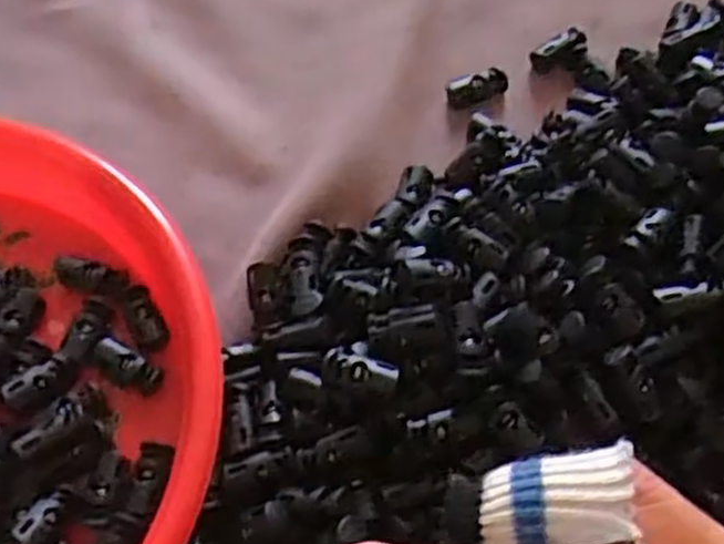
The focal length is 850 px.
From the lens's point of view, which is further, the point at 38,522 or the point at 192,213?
the point at 192,213

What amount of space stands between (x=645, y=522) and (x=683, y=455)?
134 mm

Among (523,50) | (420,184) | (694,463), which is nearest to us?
(694,463)

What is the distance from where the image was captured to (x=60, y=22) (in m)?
0.42

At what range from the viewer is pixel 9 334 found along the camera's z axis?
33.9 cm

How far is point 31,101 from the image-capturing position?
15.87 inches

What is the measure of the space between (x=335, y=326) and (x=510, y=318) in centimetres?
6.8

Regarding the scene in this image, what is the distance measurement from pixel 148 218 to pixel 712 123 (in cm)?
23.3

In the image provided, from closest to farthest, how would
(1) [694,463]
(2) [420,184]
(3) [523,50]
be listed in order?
(1) [694,463]
(2) [420,184]
(3) [523,50]

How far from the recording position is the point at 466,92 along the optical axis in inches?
15.33

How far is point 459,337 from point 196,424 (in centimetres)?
9.9

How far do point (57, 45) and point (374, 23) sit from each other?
0.503ft

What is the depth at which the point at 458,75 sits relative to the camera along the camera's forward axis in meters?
0.40

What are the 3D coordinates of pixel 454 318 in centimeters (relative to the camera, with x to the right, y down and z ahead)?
(3.3, 1.7, 30.1)

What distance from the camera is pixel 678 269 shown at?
0.31 meters

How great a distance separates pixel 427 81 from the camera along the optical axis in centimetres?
39.4

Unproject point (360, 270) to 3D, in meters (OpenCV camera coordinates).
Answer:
(-0.001, 0.000, 0.335)

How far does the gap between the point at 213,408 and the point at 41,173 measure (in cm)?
12.9

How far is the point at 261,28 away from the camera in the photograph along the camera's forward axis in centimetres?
41.9

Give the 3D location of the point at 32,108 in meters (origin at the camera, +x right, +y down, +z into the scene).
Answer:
(-0.152, -0.076, 0.401)

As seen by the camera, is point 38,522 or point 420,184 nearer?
point 38,522

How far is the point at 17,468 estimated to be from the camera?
1.027ft

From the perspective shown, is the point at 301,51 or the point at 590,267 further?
the point at 301,51
